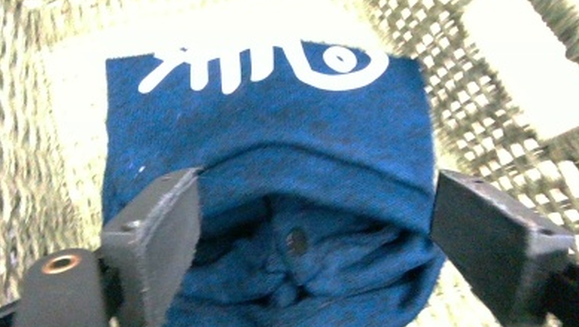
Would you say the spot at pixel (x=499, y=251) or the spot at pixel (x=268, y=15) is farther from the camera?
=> The spot at pixel (x=268, y=15).
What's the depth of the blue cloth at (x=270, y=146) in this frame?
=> About 0.149 m.
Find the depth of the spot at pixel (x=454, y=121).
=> About 0.213 m.
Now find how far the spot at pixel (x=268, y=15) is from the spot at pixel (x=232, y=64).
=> About 0.099 m.
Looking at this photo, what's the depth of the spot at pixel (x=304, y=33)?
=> About 0.255 m.
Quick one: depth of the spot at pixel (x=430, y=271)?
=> About 0.166 m.
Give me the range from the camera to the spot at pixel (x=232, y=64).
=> About 0.183 m.
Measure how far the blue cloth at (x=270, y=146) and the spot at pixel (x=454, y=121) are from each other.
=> About 0.136 m.
